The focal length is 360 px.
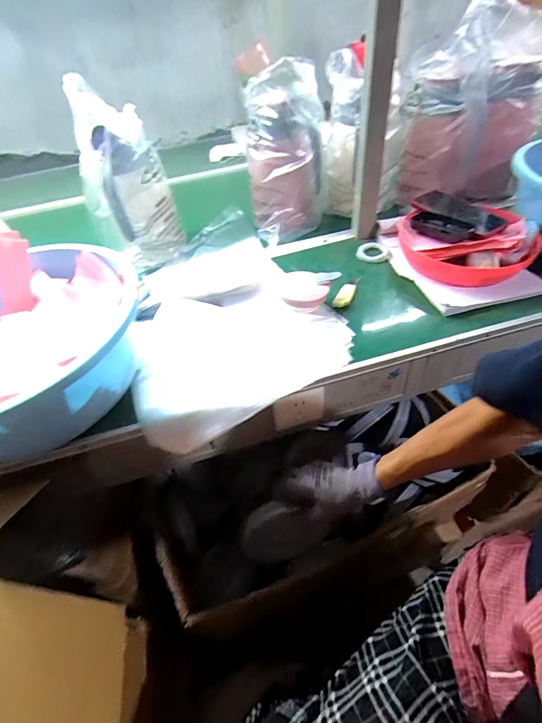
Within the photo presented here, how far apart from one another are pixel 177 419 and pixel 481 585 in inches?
16.51

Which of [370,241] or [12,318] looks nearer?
[12,318]

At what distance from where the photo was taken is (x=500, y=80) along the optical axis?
27.64 inches

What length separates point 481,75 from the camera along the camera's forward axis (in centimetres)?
68.8

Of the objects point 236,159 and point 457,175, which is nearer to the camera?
point 457,175

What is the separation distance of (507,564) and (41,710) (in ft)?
1.622

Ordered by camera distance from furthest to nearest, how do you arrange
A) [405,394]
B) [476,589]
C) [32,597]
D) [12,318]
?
[405,394] > [12,318] > [476,589] > [32,597]

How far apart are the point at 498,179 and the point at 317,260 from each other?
0.476m

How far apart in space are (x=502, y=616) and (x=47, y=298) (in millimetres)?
733

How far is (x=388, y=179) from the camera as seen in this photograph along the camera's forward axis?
31.84 inches

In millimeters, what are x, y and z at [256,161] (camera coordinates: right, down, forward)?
(-30, -406, 724)

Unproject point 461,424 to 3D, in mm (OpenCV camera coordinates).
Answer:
(226, 75, 421)

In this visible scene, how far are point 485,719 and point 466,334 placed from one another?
0.447 meters

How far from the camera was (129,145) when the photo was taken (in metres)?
0.569

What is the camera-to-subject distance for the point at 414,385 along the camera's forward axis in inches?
25.37

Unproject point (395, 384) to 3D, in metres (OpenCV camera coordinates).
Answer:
(0.218, 0.041, 0.623)

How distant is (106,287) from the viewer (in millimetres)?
548

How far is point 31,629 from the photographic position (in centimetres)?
34.2

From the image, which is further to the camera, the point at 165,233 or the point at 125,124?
the point at 165,233

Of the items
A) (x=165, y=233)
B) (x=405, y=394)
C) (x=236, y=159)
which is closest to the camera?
(x=405, y=394)

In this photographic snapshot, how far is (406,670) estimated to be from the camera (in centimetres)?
36.8

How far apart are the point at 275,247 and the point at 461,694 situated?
2.391 ft

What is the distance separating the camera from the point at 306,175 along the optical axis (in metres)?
0.707
